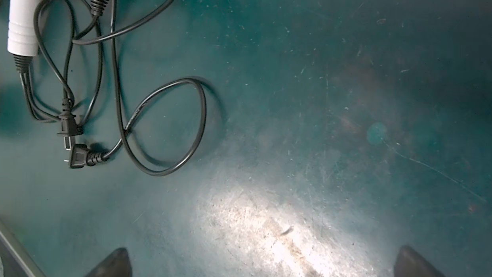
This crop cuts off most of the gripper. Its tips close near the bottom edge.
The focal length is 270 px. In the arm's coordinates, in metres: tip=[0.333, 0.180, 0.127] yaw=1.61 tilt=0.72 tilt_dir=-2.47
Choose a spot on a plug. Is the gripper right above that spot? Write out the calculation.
Plug: pixel (80, 156)
Going straight down, the gripper lands at: (332, 200)
Error right in the picture ≈ -0.301 m
Error up in the picture ≈ 0.022 m
Picture right, in the arm's axes = (cos(yaw), sin(yaw)) = (cos(1.61), sin(1.61)) = (-0.039, 0.999)
Picture up, in the arm's axes = (-sin(yaw), cos(yaw)) = (-0.999, -0.039)
Move = error right × picture right + error up × picture up = -0.301 × (-0.039, 0.999) + 0.022 × (-0.999, -0.039) = (-0.010, -0.302) m
New position = tip + move = (0.333, 0.180) + (-0.010, -0.302) = (0.323, -0.122) m
Distance to move = √((-0.010)² + (-0.302)²) = 0.302 m
Lined up (within 0.02 m)? 0.302 ≥ 0.02, so no
